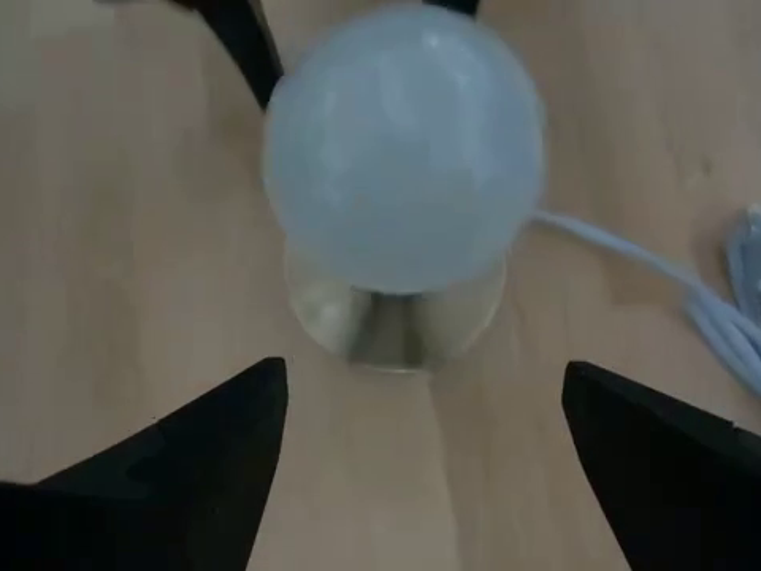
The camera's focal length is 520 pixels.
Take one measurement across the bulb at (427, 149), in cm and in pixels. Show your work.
Physical size ≈ 5.6 cm
Edges: (263, 149), (543, 149)
Size in pixels = 543 - 263 = 280 px
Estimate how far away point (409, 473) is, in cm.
22.3
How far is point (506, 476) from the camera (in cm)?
22.1
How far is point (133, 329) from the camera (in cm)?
23.7
